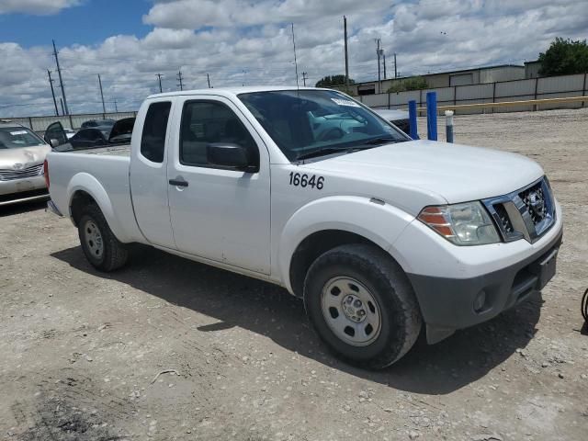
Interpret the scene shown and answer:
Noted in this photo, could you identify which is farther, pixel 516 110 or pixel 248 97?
pixel 516 110

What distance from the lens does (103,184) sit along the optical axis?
17.1ft

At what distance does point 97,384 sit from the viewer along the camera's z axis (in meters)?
3.49

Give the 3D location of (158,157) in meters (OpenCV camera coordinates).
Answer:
(-1.19, -0.55, 4.53)

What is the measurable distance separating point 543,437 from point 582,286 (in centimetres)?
219

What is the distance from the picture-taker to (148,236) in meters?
4.84

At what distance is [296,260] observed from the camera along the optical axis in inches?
140

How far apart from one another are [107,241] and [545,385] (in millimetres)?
4292

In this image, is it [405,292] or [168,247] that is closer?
[405,292]

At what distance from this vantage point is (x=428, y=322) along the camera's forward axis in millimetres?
2957

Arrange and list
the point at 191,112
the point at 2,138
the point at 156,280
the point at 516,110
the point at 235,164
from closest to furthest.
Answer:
1. the point at 235,164
2. the point at 191,112
3. the point at 156,280
4. the point at 2,138
5. the point at 516,110

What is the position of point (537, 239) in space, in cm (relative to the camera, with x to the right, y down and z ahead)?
(148, 11, 313)

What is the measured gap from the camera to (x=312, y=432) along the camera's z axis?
2.84 metres

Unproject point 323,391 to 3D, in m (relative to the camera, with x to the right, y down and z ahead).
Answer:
(0.19, 1.07, 3.21)

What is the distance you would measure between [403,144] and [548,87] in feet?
119

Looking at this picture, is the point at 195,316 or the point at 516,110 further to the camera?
the point at 516,110

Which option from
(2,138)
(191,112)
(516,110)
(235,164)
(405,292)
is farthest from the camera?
(516,110)

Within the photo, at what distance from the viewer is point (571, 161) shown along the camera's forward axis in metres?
10.4

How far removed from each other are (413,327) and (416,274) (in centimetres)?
37

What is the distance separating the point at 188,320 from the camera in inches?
173

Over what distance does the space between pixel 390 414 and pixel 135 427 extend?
58.5 inches

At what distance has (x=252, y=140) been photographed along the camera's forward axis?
149 inches

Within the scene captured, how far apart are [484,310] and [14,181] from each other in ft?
30.2
